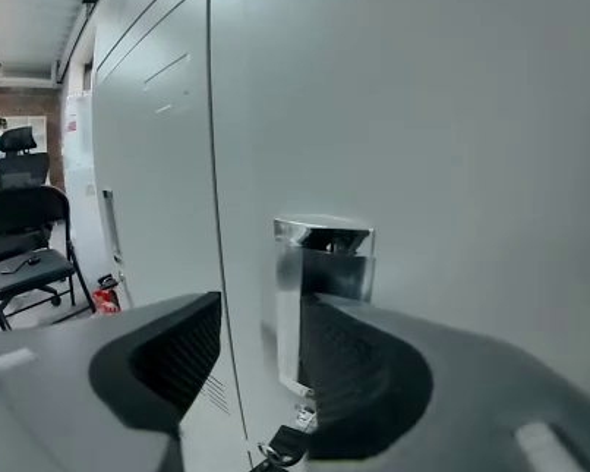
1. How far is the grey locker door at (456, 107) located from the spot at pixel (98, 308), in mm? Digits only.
735
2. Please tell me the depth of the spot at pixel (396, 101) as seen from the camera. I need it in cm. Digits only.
6.6
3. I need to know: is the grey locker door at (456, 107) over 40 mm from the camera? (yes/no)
Yes.
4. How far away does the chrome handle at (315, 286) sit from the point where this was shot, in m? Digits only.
0.106
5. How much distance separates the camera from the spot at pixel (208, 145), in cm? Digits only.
11.4
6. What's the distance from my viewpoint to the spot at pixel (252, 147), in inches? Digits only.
3.9
